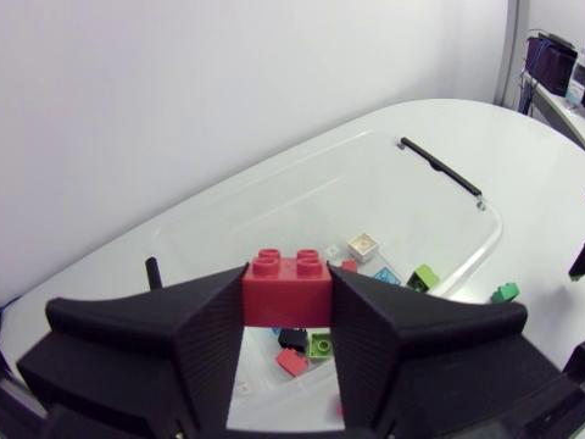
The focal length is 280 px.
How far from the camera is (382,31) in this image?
1.735 ft

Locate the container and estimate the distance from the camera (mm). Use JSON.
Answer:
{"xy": [462, 249], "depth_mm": 247}

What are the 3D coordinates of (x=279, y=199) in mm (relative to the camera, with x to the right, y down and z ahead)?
(-13, -21, 288)

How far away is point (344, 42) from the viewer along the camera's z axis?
1.653 feet

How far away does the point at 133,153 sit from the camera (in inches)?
16.60

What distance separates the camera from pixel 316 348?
11.74 inches

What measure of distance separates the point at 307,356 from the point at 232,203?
0.646 ft

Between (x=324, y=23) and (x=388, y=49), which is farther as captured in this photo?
(x=388, y=49)

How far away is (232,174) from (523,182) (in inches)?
25.13

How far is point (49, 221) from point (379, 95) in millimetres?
834

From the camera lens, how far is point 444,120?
0.604 meters

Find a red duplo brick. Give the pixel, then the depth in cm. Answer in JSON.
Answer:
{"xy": [287, 287], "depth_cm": 9.4}

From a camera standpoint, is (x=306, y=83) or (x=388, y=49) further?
(x=388, y=49)

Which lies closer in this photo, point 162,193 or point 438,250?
point 438,250

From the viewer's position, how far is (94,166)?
389mm

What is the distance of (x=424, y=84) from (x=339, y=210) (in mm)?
671

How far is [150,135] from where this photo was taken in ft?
1.385

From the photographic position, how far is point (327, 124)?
63.1cm

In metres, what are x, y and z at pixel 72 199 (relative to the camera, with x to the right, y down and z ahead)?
(-0.408, -0.029, 0.393)
